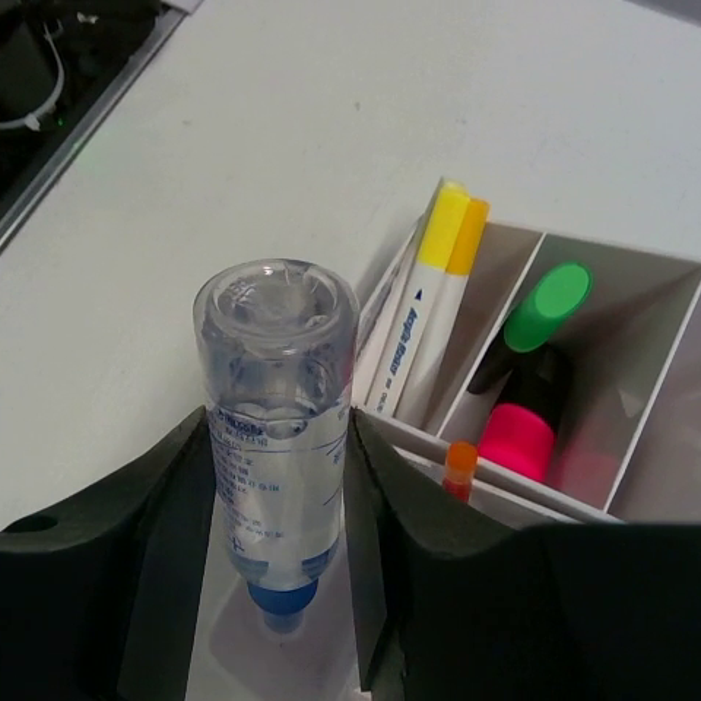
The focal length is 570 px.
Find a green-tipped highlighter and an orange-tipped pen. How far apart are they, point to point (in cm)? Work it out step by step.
Green-tipped highlighter: at (549, 303), depth ≈ 19.2 cm
Orange-tipped pen: at (462, 465), depth ≈ 18.1 cm
Difference in the image plane ≈ 6.2 cm
Depth difference = 19.2 − 18.1 = 1.1 cm
Total distance = √(difference in the image plane² + depth difference²) = √(6.2² + 1.1²) = 6.3 cm
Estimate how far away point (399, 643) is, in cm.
6.4
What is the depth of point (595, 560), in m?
0.03
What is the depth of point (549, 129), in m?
0.34
